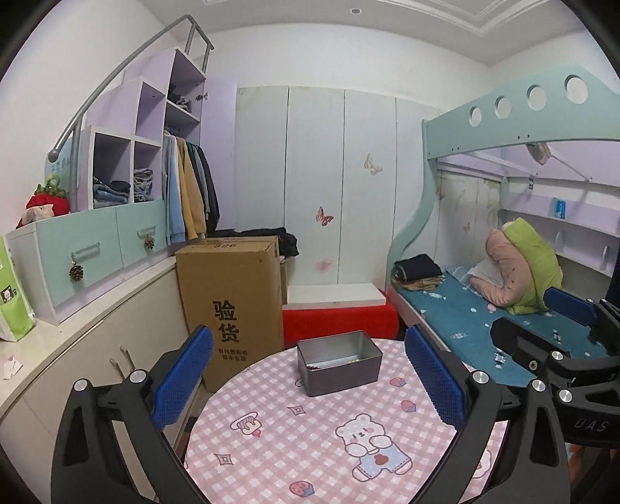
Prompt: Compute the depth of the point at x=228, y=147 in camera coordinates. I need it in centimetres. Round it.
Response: Around 143 cm

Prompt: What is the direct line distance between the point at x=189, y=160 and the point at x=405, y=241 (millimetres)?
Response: Around 1566 mm

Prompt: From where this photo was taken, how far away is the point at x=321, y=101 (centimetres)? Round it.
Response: Around 145 cm

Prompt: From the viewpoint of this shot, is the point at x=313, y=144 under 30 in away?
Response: Nope

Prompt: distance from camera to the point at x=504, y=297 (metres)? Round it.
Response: Around 1.14 m

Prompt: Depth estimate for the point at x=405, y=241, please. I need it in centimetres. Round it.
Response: Around 173 cm

